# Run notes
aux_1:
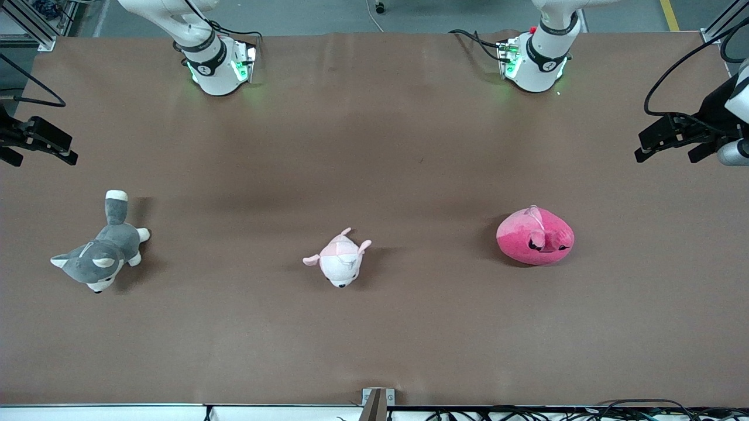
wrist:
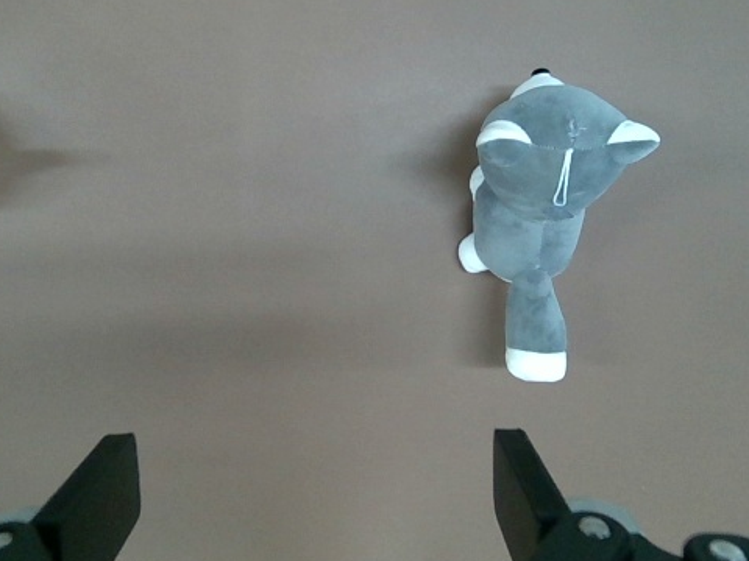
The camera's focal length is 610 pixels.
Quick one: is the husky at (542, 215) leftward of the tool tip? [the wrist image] Nope.
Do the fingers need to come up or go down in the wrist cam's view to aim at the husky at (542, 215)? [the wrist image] Up.
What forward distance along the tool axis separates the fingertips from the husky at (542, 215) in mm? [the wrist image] 342 mm.
